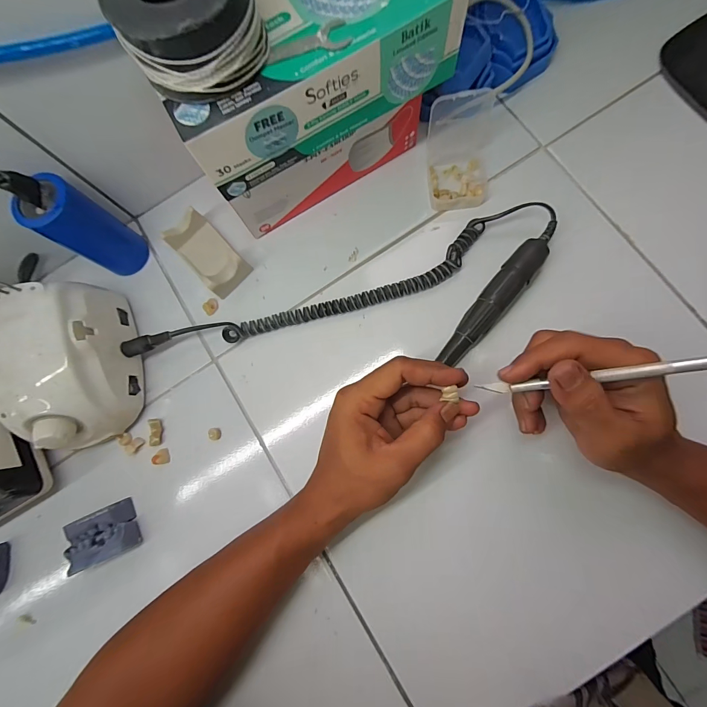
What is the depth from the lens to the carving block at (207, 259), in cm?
35.3
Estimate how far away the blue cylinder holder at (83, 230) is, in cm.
33.2
